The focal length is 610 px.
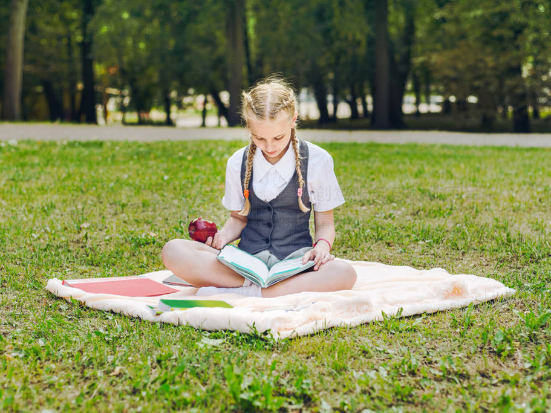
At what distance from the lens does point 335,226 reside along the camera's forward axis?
563 cm

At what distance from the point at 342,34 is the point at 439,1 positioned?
373 centimetres

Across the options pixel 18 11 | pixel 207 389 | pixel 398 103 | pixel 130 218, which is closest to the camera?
pixel 207 389

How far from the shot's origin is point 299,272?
143 inches

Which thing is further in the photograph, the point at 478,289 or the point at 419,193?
the point at 419,193

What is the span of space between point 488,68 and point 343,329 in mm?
18765

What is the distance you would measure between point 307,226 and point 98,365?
5.43ft

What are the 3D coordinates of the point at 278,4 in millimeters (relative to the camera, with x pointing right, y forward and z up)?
(117, 23547, 7810)

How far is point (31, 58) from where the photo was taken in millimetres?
27093

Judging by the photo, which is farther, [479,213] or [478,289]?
[479,213]

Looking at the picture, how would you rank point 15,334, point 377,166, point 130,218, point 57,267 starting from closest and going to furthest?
1. point 15,334
2. point 57,267
3. point 130,218
4. point 377,166

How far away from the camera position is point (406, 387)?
2.52 meters

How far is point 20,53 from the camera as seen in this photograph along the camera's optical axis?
820 inches

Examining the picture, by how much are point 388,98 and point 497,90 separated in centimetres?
359

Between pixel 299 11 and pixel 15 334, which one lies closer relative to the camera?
pixel 15 334

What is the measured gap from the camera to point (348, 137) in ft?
52.3

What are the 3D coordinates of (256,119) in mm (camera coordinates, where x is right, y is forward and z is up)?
(-106, 3447, 493)

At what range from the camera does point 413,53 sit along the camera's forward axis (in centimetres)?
2676

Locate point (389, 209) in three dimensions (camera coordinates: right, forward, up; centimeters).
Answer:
(118, 633, -3)

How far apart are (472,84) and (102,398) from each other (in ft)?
65.6

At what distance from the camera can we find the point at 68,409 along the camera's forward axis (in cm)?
239

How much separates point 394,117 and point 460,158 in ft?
45.4

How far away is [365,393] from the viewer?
2.52 meters
